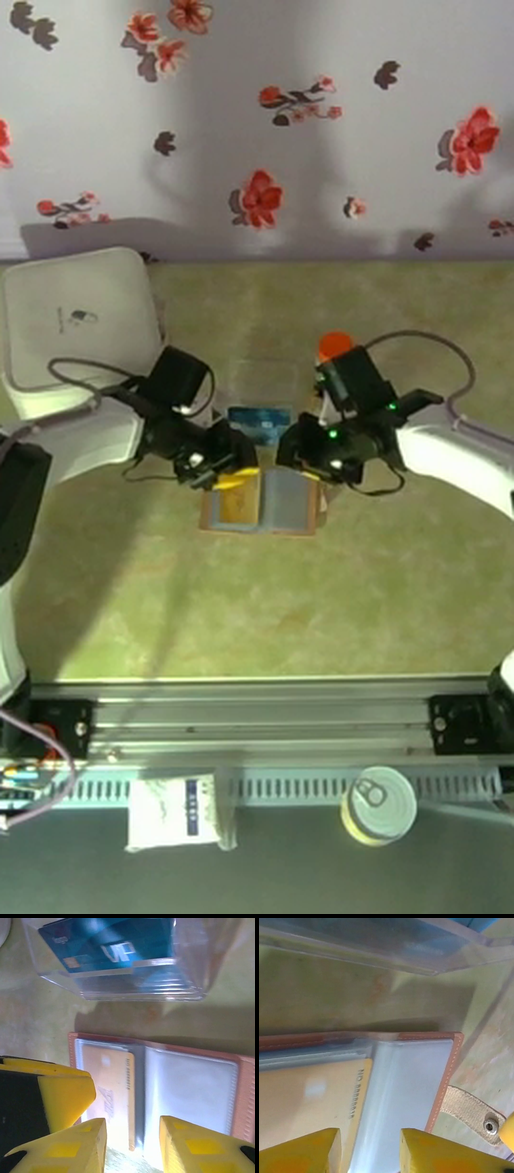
Quick one: lateral offset from the jaws to the snap @ (491,1125)? Roughly is fine.
About 8 centimetres right.
Would a move to the left bring the gripper in line with the tan-gold credit card @ (302,1102)? Answer yes or no.
yes
How much distance separates the camera from the tan-gold credit card @ (302,1102)? Roughly is fine.
It's about 10 centimetres away.
